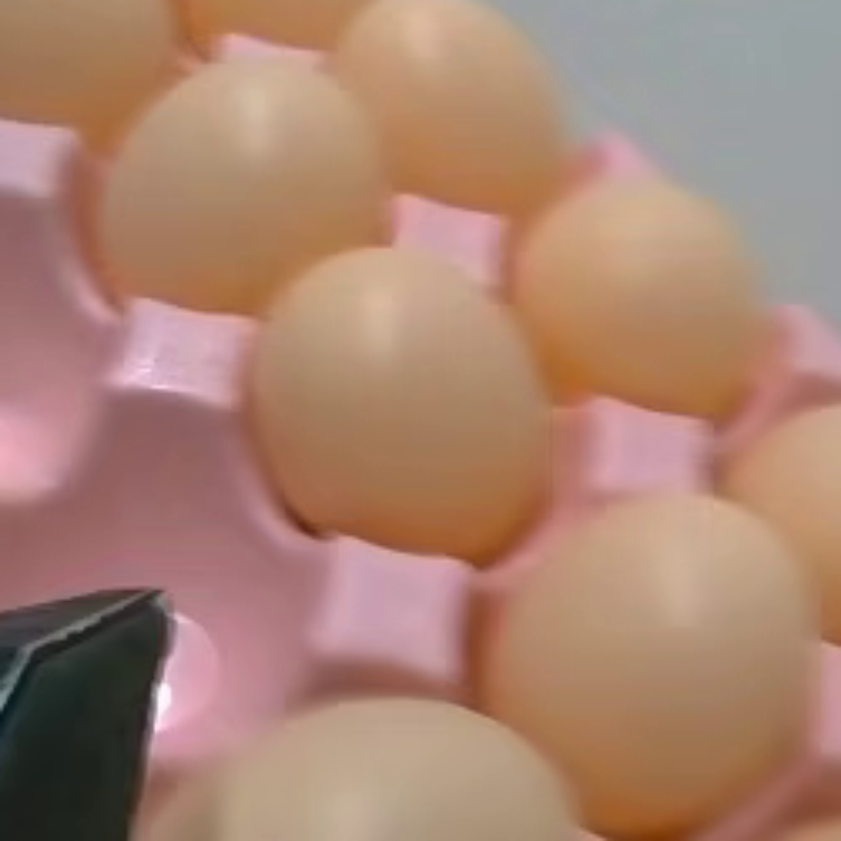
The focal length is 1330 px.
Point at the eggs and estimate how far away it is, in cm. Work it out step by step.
Pixel: (403, 400)
Edges: (244, 372), (555, 421)
Size in pixels = sqrt((555 - 244)^2 + (421 - 372)^2) = 315 px
Physical size ≈ 4.2 cm
Distance = focal length * physical size / size in pixels = 1330 * 4.2 / 315 = 17.7 cm
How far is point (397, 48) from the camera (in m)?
0.206
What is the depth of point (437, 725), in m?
0.138
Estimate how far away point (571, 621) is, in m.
0.159
